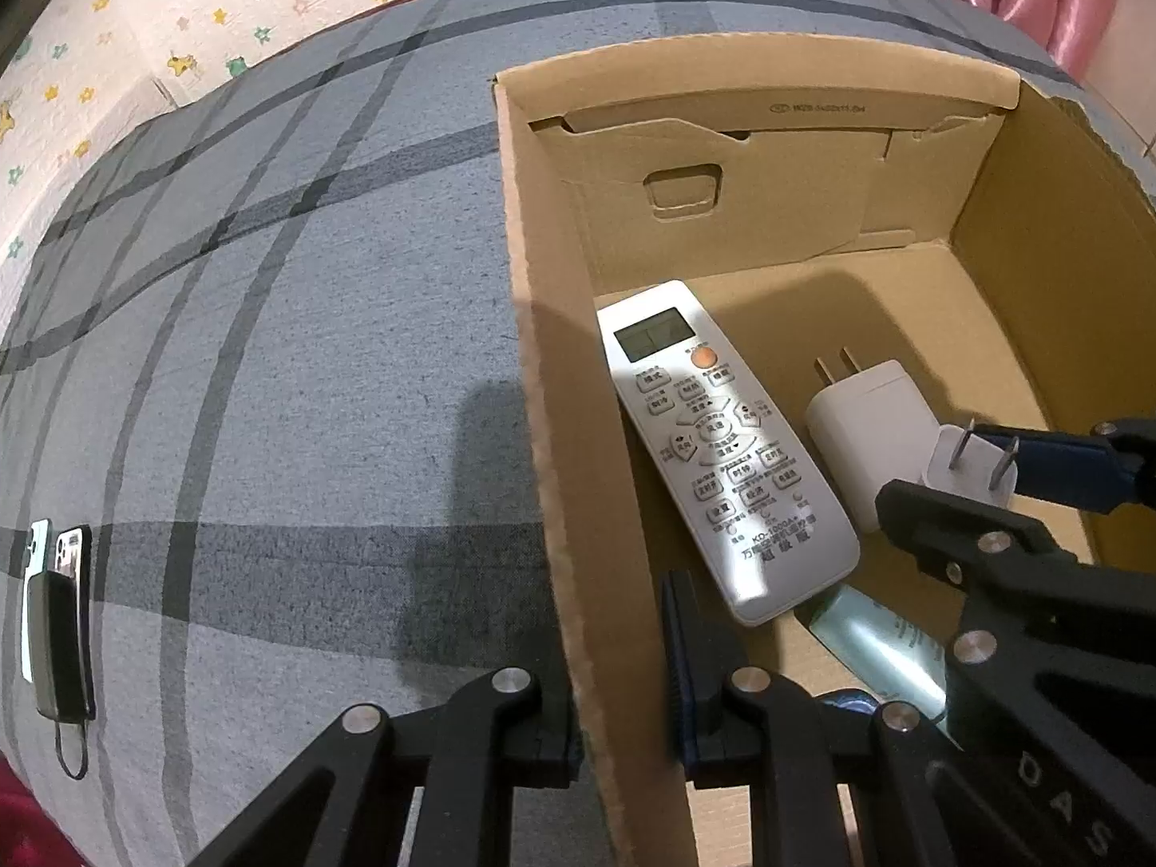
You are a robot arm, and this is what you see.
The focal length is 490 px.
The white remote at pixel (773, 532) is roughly 4.6 centimetres across.
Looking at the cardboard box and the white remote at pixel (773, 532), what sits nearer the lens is the white remote.
